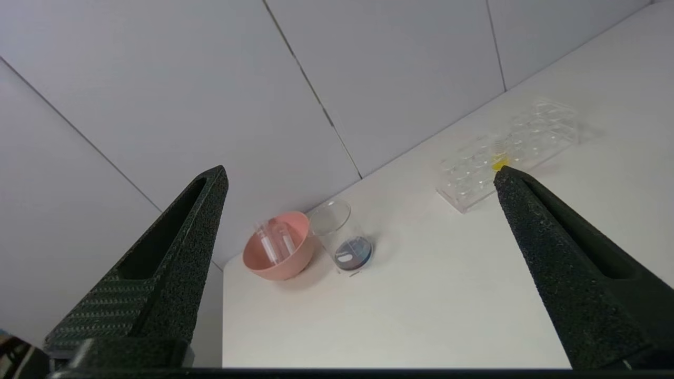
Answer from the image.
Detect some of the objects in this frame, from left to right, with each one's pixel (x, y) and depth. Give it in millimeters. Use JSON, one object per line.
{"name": "pink bowl", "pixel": [255, 258], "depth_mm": 671}
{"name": "clear glass beaker", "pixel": [333, 222], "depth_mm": 608}

